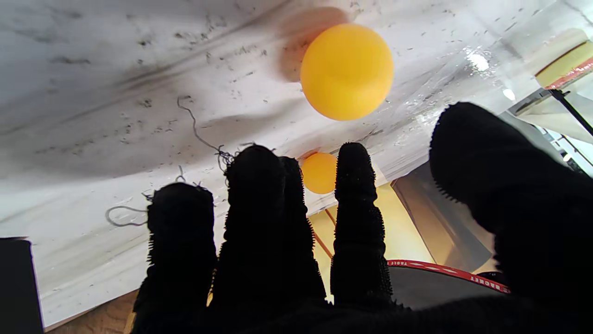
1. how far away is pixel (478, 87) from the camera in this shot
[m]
0.33 m.
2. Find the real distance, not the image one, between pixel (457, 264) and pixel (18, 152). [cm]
108 cm.
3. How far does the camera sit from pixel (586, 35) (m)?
0.38 m.
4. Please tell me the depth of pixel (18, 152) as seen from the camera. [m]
0.09 m.
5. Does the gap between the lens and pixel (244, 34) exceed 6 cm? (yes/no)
Yes.
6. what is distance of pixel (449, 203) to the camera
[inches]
40 in.
